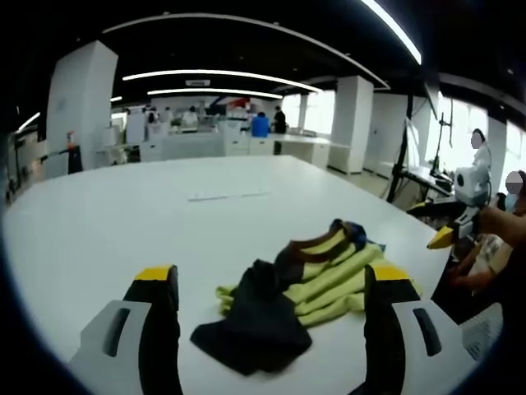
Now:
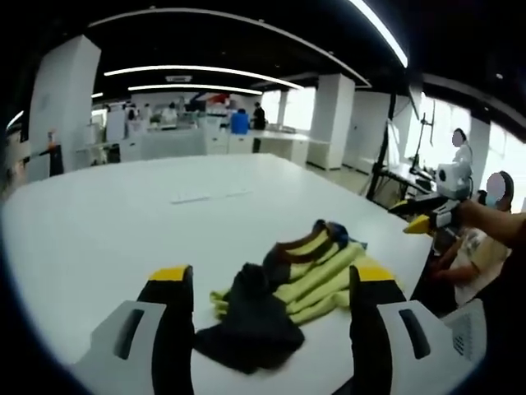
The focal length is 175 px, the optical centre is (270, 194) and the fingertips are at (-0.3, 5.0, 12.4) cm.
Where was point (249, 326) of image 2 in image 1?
[253, 324]
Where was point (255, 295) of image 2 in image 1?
[263, 293]
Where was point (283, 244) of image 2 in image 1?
[298, 242]
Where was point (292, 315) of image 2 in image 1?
[301, 317]
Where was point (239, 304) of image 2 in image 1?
[246, 301]
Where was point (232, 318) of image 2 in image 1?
[236, 315]
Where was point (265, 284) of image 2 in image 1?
[275, 282]
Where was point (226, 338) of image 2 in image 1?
[229, 336]
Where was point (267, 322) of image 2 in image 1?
[274, 323]
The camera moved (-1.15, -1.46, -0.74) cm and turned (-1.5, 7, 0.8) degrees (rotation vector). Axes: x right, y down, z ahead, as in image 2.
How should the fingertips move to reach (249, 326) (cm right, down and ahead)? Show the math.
Same point in image 1: (253, 324)
Lens distortion: too large to triangulate
Depth by eye ≈ 16.9 cm
Right of the camera ≈ -2.6 cm
Down from the camera ≈ 16.2 cm
Offset = (right, down, depth) − fingertips = (-2.6, 16.2, 16.9) − (-0.3, 5.0, 12.4) = (-2.3, 11.2, 4.5) cm
Is that point where the fingertips would close? no
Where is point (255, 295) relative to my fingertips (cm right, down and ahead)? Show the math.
Same point in image 1: (263, 293)
Lens distortion: too large to triangulate
Depth by eye ≈ 21.9 cm
Right of the camera ≈ -2.2 cm
Down from the camera ≈ 14.5 cm
Offset = (right, down, depth) − fingertips = (-2.2, 14.5, 21.9) − (-0.3, 5.0, 12.4) = (-1.9, 9.5, 9.5) cm
Is that point where the fingertips would close? no
